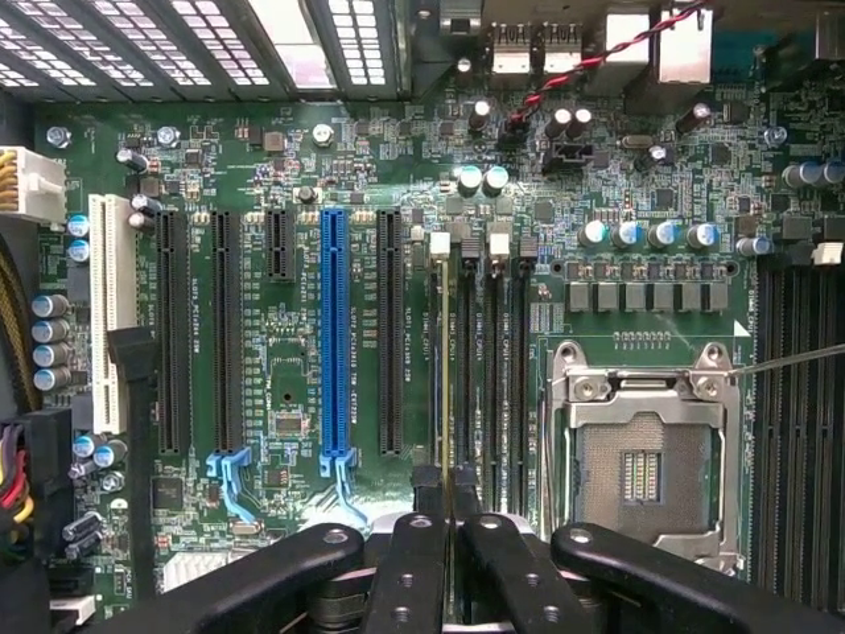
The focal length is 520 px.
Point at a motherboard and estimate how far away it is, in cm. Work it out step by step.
Location: (376, 291)
Edges: (67, 361), (756, 325)
Size in the image = √((756 − 67)² + (361 − 325)²) = 690 px
True size ≈ 26.4 cm
Depth = focal length × true size ÷ size in the image = 520 × 26.4 ÷ 690 = 19.9 cm
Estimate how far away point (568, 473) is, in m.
0.195
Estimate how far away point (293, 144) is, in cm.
19.6
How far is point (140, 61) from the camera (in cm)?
16.4
